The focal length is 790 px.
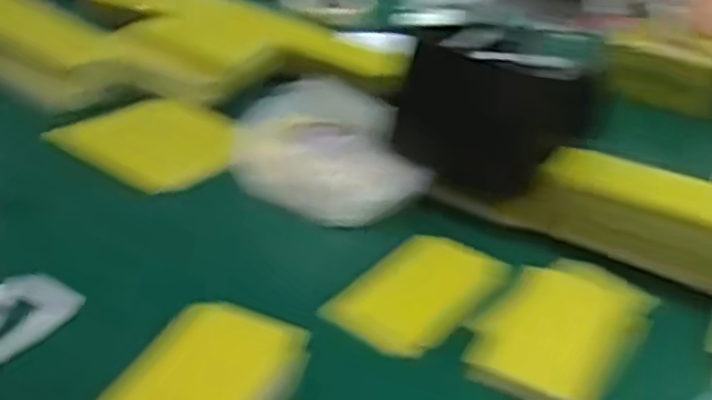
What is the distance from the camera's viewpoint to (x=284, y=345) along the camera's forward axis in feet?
1.628

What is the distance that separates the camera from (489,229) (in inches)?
28.50

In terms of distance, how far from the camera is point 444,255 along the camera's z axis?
0.650 meters

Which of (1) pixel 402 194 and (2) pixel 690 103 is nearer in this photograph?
(1) pixel 402 194

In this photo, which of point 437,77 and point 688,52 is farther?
point 688,52

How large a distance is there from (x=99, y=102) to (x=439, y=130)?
372 millimetres

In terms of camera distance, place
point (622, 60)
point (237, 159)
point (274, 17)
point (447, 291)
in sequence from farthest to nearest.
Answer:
point (274, 17)
point (622, 60)
point (237, 159)
point (447, 291)

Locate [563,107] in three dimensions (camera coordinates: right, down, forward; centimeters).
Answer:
(21.7, -9.7, 82.4)

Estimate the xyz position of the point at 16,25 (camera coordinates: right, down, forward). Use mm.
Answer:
(-513, -263, 1207)

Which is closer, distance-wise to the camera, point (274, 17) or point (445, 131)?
point (445, 131)

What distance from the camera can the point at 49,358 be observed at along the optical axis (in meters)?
0.511

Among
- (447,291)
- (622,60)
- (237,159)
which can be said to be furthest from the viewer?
(622,60)

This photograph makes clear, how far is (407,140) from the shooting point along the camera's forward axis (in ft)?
2.410

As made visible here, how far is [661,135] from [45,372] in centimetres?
81.3

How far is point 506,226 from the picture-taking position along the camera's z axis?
72.7 cm

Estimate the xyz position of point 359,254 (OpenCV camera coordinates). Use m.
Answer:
(0.004, 0.048, 0.693)

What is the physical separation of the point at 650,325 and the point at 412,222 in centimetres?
22.8

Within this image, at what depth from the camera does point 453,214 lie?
0.731 m

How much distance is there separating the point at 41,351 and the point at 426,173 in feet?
1.225

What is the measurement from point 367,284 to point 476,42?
282mm

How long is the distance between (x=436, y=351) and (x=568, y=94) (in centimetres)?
37.7

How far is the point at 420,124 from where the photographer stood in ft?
2.409

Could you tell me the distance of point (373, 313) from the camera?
58.4 cm
